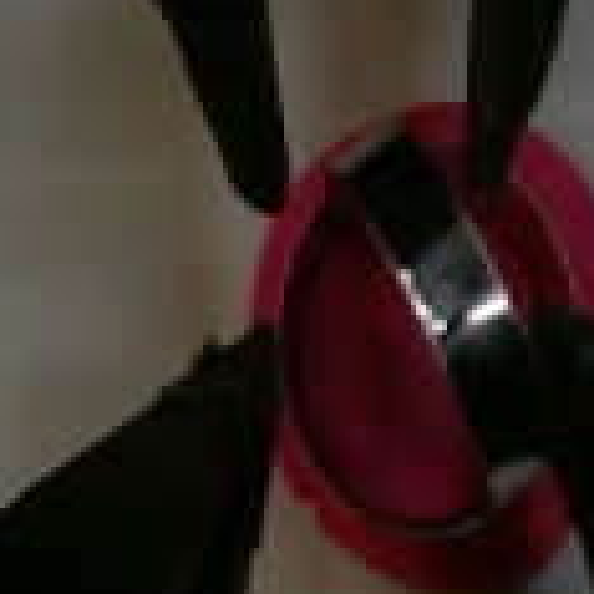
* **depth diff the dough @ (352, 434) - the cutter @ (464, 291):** 3.6 centimetres
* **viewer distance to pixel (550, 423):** 13.0 centimetres
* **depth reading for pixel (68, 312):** 19.6 centimetres
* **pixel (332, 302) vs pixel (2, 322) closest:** pixel (332, 302)
